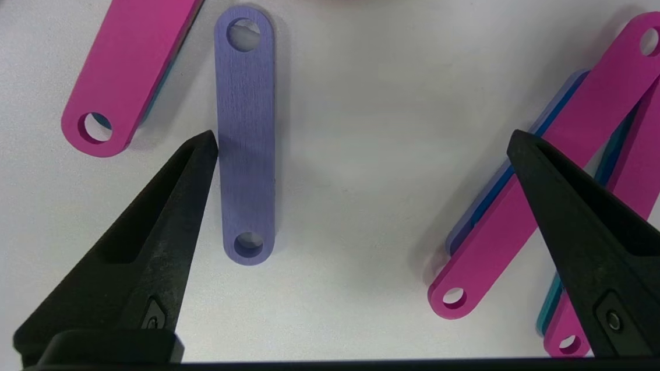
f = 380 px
Planning a pinch grasp: is the short purple strip narrower than the 3.4 cm finger gap?
Answer:
Yes.
how long is the short purple strip
Answer:
8.9 cm.
From this vantage point, how far off is the short purple strip?
Answer:
12.6 cm.
